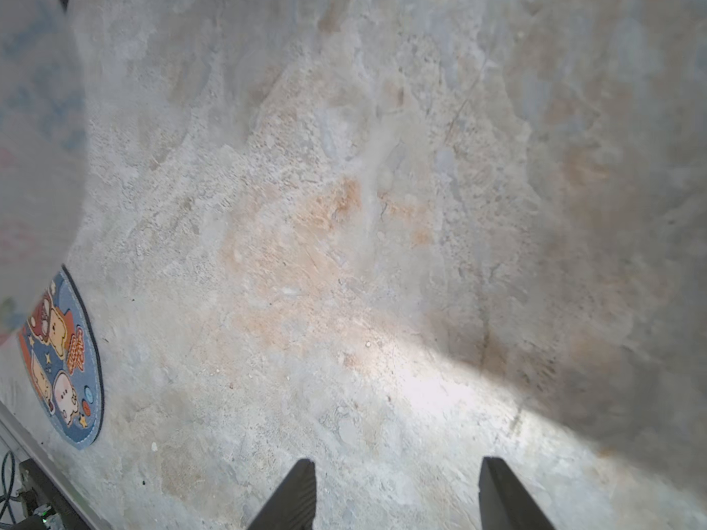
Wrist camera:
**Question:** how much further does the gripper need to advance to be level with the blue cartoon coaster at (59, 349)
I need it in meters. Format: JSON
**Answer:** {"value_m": 0.185}

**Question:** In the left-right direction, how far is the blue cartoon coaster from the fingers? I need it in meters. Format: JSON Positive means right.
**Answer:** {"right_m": -0.308}

